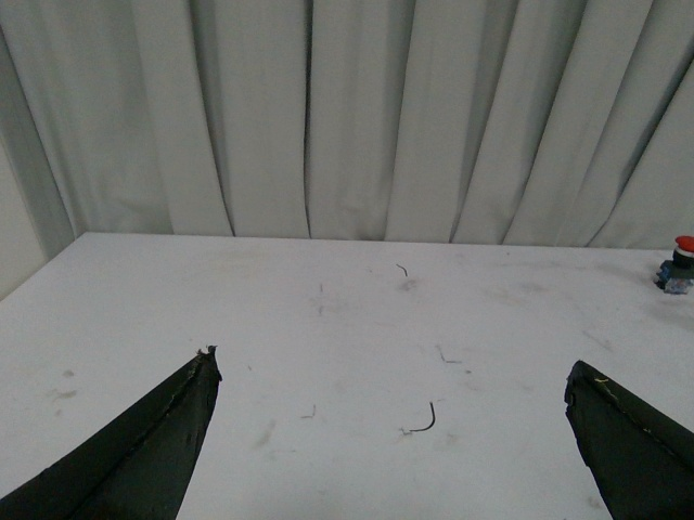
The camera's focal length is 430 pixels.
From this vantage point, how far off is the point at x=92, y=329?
0.498m.
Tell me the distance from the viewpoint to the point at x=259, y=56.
0.530m.
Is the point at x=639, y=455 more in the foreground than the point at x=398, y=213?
Yes.
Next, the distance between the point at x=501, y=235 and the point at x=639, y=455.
0.657m.
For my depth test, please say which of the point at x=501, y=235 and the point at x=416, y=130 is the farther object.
The point at x=501, y=235.
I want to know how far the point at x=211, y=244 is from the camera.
0.677m.
